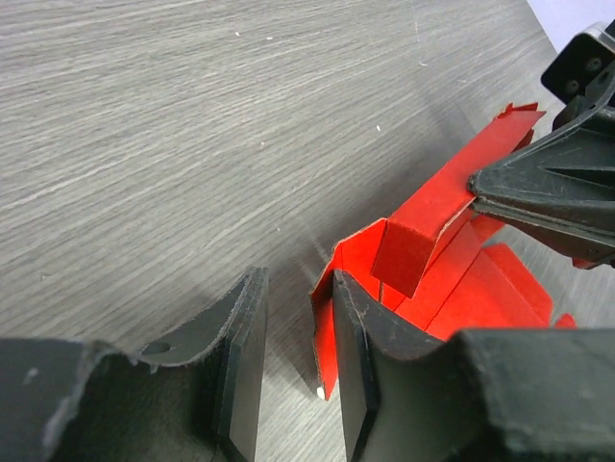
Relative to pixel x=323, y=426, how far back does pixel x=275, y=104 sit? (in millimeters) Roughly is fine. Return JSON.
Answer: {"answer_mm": 39}
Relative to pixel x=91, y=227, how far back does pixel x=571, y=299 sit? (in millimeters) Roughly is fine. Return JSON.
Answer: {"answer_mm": 171}
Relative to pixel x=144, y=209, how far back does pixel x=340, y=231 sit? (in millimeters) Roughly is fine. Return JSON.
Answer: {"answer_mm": 52}
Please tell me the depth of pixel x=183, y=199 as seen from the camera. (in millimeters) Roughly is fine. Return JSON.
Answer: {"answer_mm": 176}
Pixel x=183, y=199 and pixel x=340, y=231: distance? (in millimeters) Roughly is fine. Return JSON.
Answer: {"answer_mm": 89}
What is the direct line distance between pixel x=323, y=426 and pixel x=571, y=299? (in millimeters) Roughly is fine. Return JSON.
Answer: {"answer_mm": 267}
